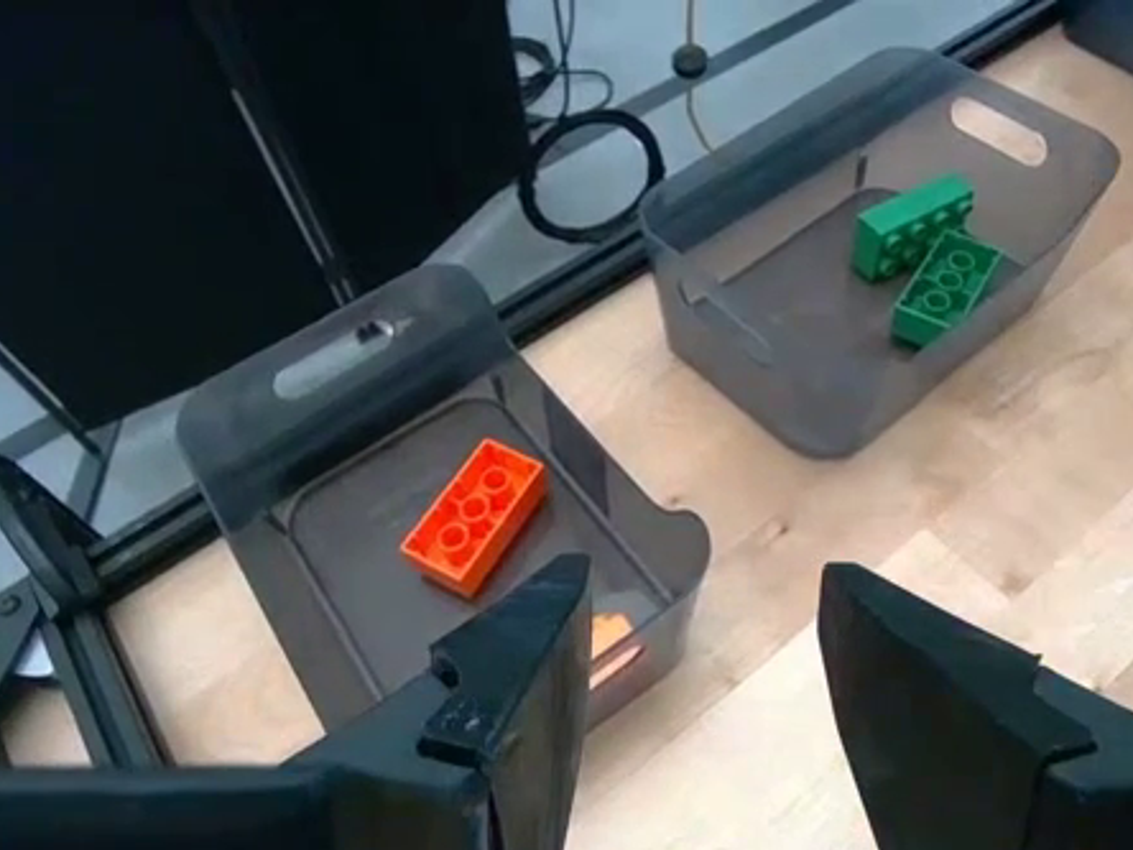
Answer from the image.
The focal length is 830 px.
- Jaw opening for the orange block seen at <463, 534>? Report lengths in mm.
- 37 mm
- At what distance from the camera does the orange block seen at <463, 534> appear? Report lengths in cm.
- 35.5 cm
